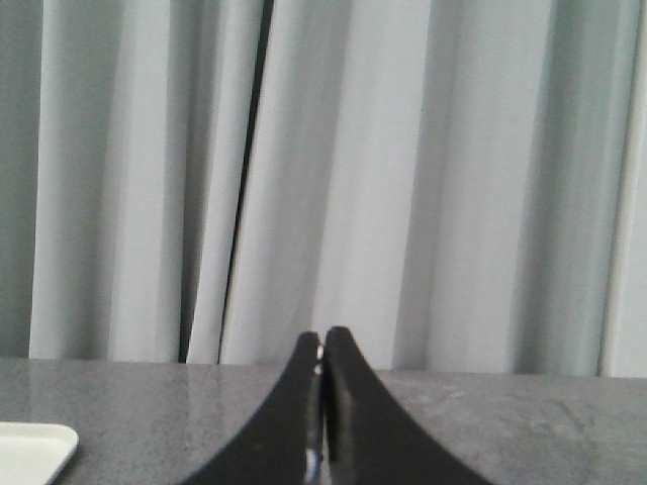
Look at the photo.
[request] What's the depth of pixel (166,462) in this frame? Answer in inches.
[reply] 17.0 in
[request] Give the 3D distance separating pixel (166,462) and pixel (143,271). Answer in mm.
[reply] 281 mm
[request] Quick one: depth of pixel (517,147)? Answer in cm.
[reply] 69.9 cm
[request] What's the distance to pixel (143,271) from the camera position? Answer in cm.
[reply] 65.0 cm
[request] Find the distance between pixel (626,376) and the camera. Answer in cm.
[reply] 74.5 cm
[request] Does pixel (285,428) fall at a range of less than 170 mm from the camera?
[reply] yes
